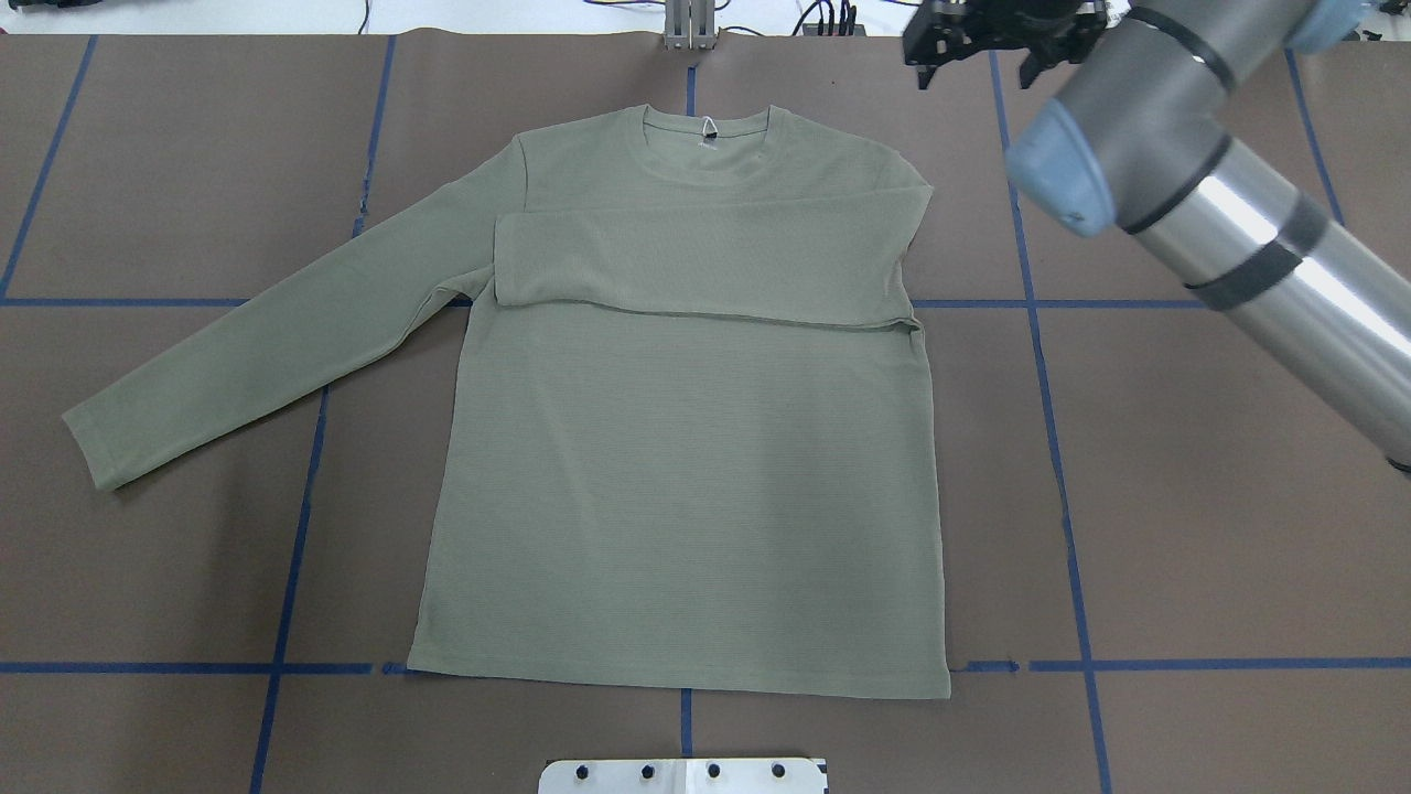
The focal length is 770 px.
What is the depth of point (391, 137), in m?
0.975
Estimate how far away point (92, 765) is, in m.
0.715
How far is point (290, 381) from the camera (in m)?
0.855
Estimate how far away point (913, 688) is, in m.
0.747
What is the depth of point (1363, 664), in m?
0.768
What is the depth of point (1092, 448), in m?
0.844
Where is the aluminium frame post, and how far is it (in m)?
(689, 25), 0.989 m
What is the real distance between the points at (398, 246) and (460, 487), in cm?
31.5
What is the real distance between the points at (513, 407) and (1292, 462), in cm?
85.3
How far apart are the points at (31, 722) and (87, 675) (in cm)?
6.1
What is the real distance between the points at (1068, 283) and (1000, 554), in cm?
34.1
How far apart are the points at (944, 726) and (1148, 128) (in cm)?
56.2
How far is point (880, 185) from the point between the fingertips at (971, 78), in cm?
26.1
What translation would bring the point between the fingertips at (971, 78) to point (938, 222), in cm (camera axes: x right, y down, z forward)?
4.6, 7.0, 25.4
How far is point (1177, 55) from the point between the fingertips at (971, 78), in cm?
29.1
